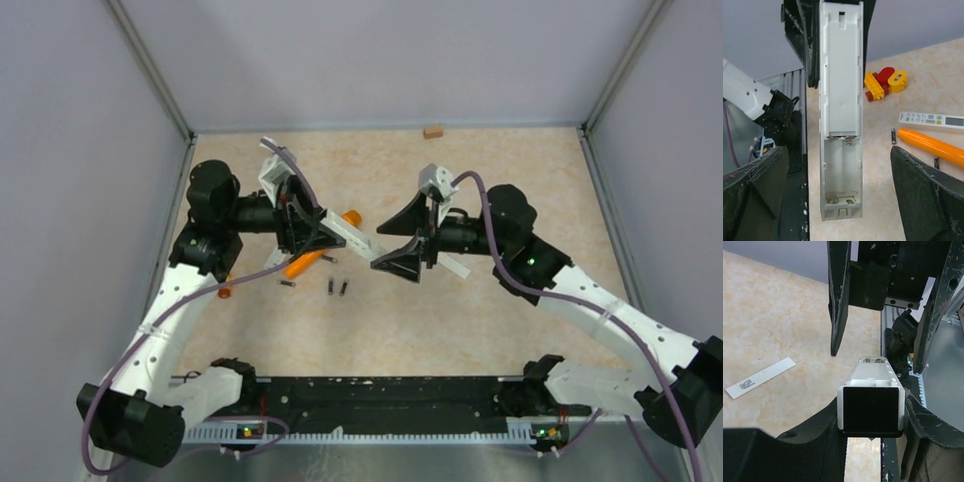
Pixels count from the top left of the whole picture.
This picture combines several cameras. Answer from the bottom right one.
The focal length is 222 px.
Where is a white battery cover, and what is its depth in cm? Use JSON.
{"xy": [760, 377], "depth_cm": 48.3}
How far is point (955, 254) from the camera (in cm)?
17.9
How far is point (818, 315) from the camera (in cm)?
66.5
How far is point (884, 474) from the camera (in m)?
0.458
